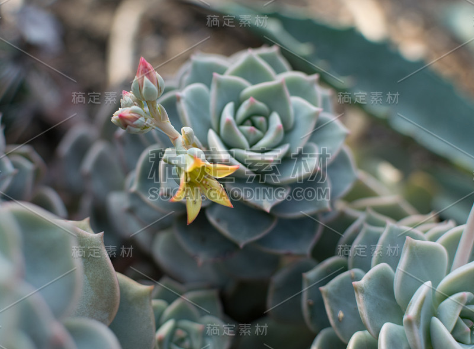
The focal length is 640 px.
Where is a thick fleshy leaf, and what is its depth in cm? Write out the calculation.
Position in the image: (50, 256)
Edges: (25, 203), (69, 313)
Size in the image = sqrt((69 - 25)^2 + (313 - 203)^2) = 118 px
Real size ≈ 4.2 cm
Distance from the camera = focal length * real size / size in the image = 640 * 4.2 / 118 = 22.8 cm
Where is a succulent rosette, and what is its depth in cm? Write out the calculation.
Position in the image: (259, 146)
Edges: (199, 54), (314, 240)
Size in the image = sqrt((314 - 199)^2 + (240 - 54)^2) = 219 px
Real size ≈ 9.9 cm
Distance from the camera = focal length * real size / size in the image = 640 * 9.9 / 219 = 28.9 cm
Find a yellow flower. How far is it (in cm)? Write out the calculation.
Position in the image: (201, 183)
Edges: (188, 223), (210, 163)
Size in the image = sqrt((210 - 188)^2 + (223 - 163)^2) = 64 px
Real size ≈ 2.3 cm
Distance from the camera = focal length * real size / size in the image = 640 * 2.3 / 64 = 23.0 cm
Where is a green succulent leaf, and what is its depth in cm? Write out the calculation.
Position in the image: (96, 280)
Edges: (90, 233), (102, 322)
Size in the image = sqrt((102 - 90)^2 + (322 - 233)^2) = 90 px
Real size ≈ 3.4 cm
Distance from the camera = focal length * real size / size in the image = 640 * 3.4 / 90 = 24.2 cm
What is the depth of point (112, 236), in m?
0.358
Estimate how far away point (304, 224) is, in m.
0.300
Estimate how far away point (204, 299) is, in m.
0.307
